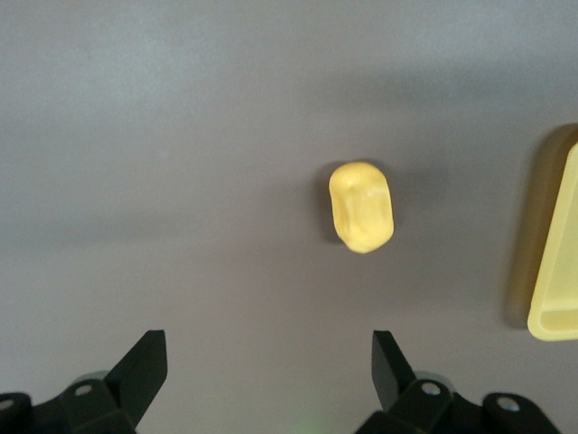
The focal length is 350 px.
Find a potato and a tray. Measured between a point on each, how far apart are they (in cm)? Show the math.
Potato: at (361, 206), depth: about 30.8 cm
Tray: at (553, 272), depth: about 39.8 cm
Difference in the image plane: about 24.9 cm
Depth difference = 39.8 - 30.8 = 9.0 cm
Distance = sqrt(difference in the image plane^2 + depth difference^2) = sqrt(24.9^2 + 9.0^2) = 26.5 cm
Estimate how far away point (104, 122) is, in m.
0.322
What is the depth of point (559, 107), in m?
0.327
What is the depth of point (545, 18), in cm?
29.9
